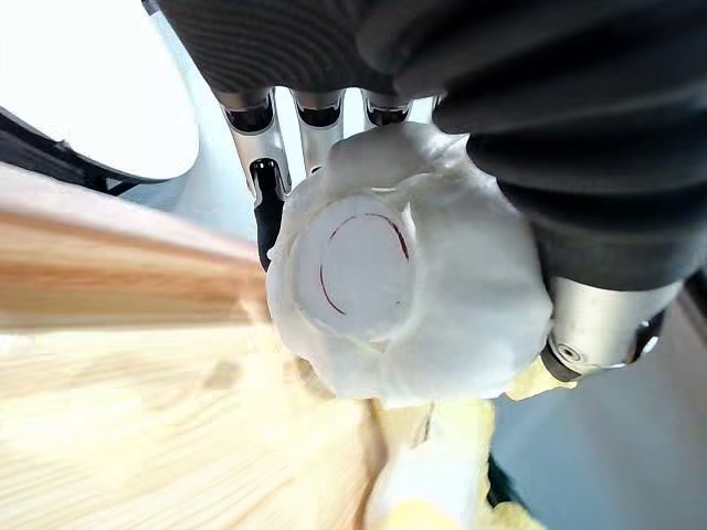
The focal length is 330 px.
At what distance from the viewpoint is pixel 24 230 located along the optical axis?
125mm

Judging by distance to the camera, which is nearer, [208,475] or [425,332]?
[425,332]

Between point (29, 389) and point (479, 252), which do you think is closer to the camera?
point (479, 252)

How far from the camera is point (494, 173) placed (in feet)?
0.21

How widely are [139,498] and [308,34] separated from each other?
19.9cm

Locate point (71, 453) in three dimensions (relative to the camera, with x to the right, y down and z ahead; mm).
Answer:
(-128, 79, 146)

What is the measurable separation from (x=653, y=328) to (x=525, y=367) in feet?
0.09

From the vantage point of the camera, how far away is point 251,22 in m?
0.06

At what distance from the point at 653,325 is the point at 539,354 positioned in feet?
0.08

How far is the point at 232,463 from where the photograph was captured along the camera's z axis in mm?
184

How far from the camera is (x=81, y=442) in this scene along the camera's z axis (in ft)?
0.49

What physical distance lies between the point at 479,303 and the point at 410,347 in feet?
0.07

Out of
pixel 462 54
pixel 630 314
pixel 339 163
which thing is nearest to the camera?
pixel 462 54

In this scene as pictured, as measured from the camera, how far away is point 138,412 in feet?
0.55

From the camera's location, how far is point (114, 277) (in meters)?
0.17

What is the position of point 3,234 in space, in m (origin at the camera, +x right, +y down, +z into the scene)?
(-0.133, -0.014, 0.122)

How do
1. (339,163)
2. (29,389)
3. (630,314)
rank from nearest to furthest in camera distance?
1. (630,314)
2. (339,163)
3. (29,389)

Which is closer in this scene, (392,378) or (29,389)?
(392,378)

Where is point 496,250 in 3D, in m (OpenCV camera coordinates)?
(0.029, -0.005, 0.073)

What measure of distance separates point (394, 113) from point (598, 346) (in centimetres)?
9.7

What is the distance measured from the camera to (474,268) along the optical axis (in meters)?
0.07

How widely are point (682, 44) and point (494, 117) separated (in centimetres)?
2.2

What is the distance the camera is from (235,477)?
182 mm
